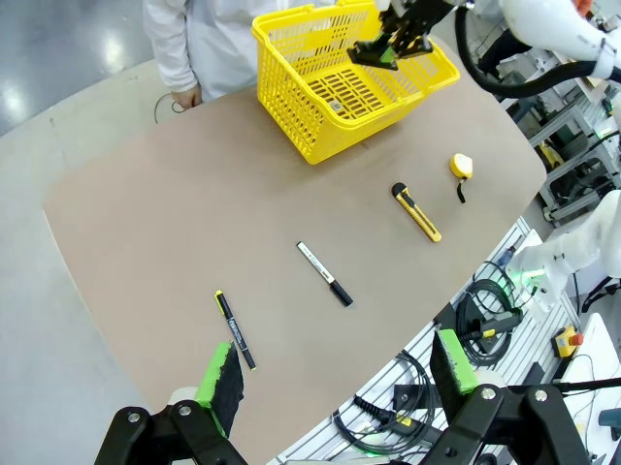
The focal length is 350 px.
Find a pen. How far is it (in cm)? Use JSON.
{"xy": [335, 286], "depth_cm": 58.8}
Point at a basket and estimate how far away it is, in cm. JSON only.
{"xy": [322, 81], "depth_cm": 73.2}
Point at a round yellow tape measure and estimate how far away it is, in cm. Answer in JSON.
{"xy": [460, 164], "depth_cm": 75.6}
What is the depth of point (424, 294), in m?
0.644
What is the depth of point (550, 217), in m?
2.161
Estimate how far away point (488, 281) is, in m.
0.875
